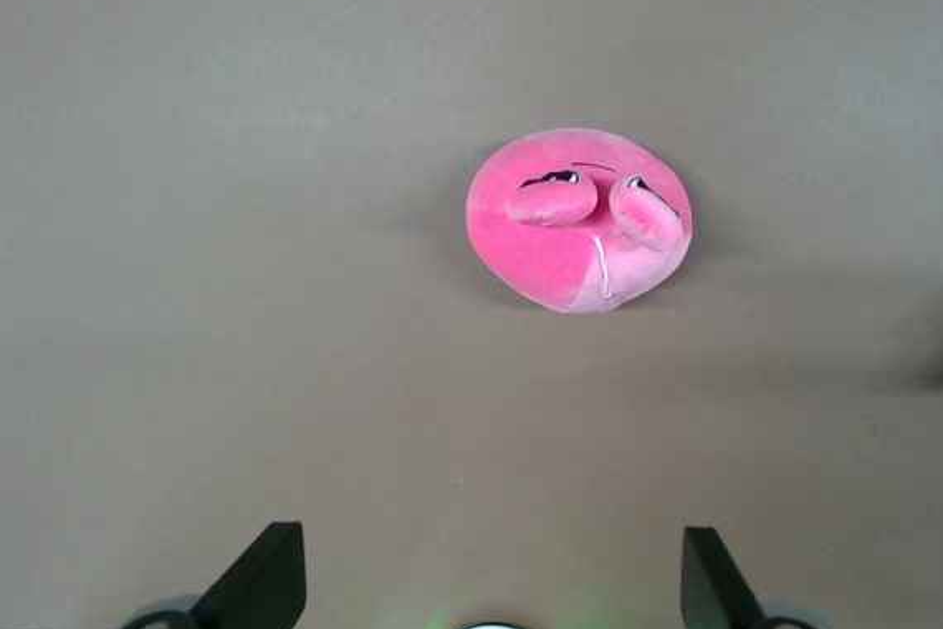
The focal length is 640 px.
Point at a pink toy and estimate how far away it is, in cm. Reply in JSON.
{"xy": [578, 219], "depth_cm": 44.3}
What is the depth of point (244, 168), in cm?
60.4
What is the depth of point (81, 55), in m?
0.590
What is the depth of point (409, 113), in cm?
58.4
